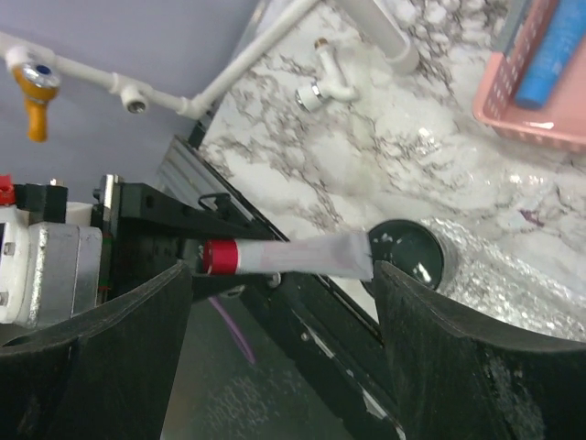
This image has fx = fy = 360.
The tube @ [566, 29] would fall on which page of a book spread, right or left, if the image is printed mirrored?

left

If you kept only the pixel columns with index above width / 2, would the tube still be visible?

yes

